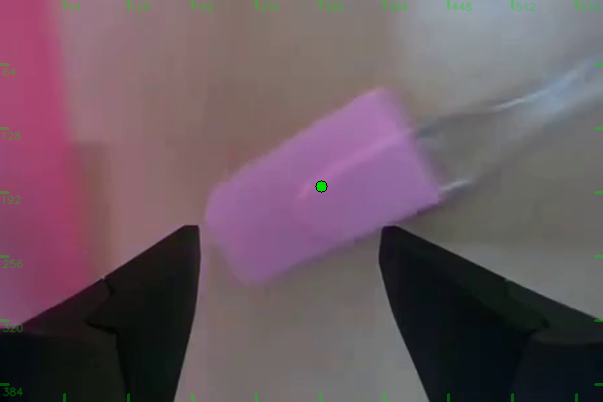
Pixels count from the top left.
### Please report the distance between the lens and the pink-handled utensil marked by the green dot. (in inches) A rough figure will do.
4 inches

